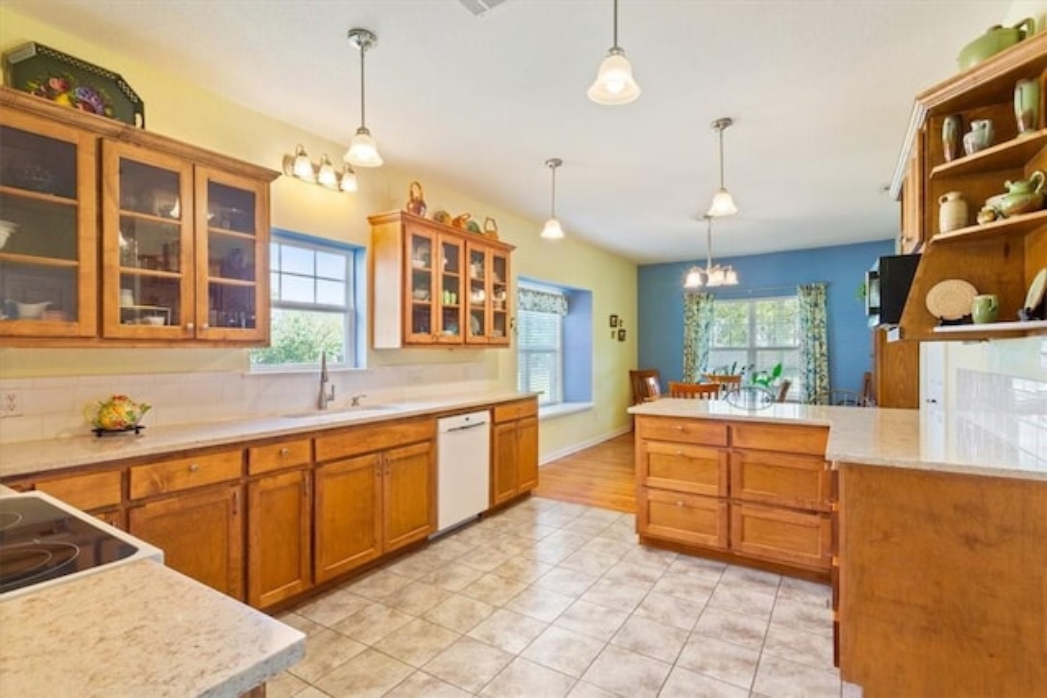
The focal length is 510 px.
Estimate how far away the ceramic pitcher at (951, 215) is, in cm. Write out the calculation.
Opposite edges: (953, 191), (953, 231)
True size ≈ 14.5 cm
Size in the image = 231 - 191 = 40 px
Depth = focal length · true size / size in the image = 510 · 14.5 / 40 = 184.9 cm
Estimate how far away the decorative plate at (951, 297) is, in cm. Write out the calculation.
Opposite edges: (925, 295), (977, 295)
True size ≈ 19.5 cm
Size in the image = 977 - 925 = 52 px
Depth = focal length · true size / size in the image = 510 · 19.5 / 52 = 191.2 cm
